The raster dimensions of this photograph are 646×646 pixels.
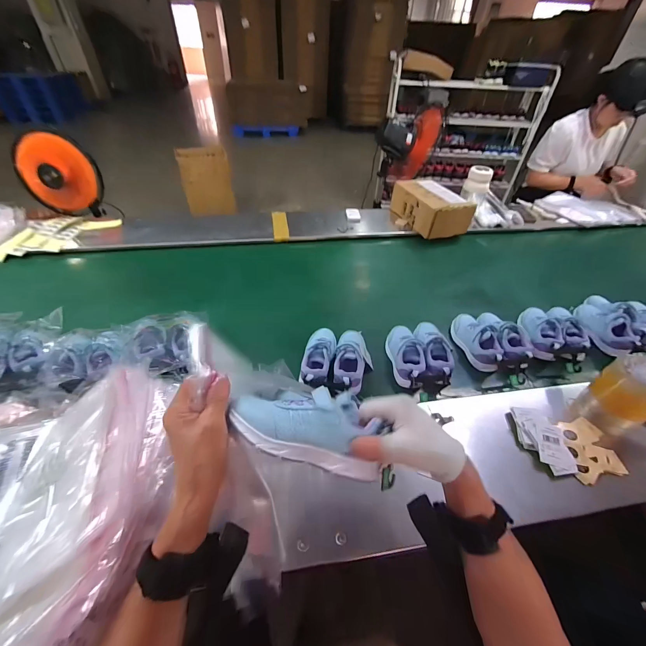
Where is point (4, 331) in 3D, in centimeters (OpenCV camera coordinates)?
(-71.4, 2.0, 66.8)

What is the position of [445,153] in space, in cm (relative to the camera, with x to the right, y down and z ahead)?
(99.7, -138.4, 243.3)

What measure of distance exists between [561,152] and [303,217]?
133.2 centimetres

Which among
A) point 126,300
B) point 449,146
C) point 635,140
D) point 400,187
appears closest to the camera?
point 126,300

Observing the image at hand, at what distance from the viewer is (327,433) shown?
0.32 meters

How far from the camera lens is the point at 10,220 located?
3.585 feet

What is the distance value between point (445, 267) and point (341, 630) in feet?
3.35

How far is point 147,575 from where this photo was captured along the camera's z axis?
0.27 meters

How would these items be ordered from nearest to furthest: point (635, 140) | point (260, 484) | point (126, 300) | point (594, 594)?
point (260, 484) → point (594, 594) → point (126, 300) → point (635, 140)

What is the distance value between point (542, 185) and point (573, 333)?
121.5 cm

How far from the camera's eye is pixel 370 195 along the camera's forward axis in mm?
1818

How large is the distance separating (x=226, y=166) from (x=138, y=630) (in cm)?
270.2

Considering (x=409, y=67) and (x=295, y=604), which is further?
(x=409, y=67)

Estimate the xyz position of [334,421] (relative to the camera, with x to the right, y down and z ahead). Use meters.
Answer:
(0.012, 0.107, 0.324)

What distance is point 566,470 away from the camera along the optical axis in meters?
0.54

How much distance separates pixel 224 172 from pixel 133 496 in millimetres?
2572

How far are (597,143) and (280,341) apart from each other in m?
1.80

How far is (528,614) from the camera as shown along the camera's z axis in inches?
11.33

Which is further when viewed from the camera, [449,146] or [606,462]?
[449,146]

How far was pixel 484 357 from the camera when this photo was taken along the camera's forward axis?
73.0cm

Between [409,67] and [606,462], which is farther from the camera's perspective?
[409,67]

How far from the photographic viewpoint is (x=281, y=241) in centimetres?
117.1

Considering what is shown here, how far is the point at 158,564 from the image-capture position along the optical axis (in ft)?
0.90
